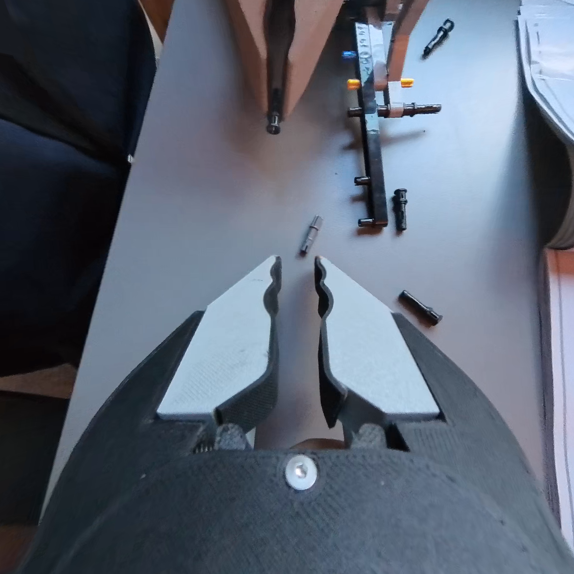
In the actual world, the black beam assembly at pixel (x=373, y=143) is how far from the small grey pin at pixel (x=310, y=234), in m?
0.063 m

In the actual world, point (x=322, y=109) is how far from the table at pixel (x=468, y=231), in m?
0.119 m

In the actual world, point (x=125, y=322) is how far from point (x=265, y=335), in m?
0.116 m

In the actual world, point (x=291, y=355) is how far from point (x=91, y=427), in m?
0.099 m

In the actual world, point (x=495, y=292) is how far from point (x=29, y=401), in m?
0.353 m

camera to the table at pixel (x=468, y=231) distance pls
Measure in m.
0.152 m from the camera.

